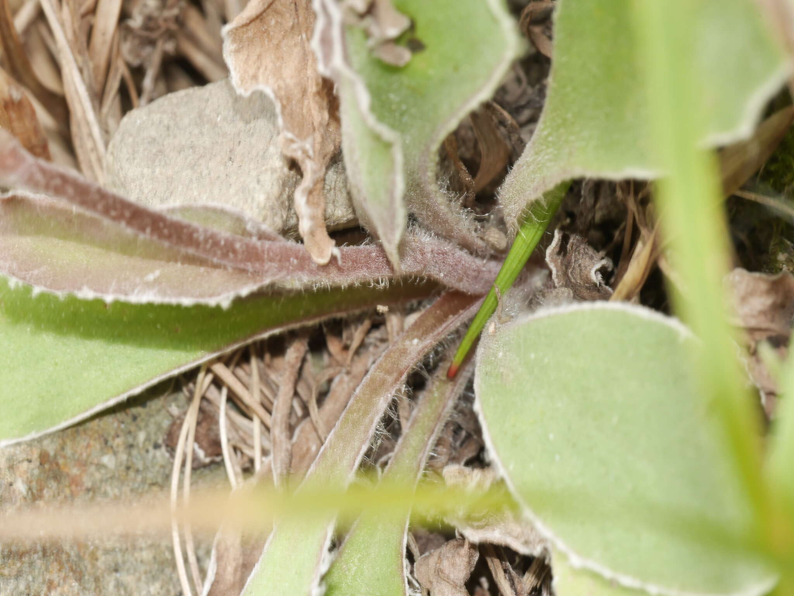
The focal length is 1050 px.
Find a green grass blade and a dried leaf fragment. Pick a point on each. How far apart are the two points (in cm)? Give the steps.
Green grass blade: at (512, 265), depth: about 12.9 cm
Dried leaf fragment: at (492, 520), depth: about 12.5 cm
Offset across the image: about 3.1 cm
Depth offset = 12.9 - 12.5 = 0.4 cm
Distance = sqrt(offset across the image^2 + depth offset^2) = sqrt(3.1^2 + 0.4^2) = 3.1 cm
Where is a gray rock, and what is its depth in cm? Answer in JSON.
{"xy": [214, 158], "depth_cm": 13.9}
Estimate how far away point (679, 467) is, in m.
0.102
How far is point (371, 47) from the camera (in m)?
0.104
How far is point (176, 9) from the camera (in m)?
0.159
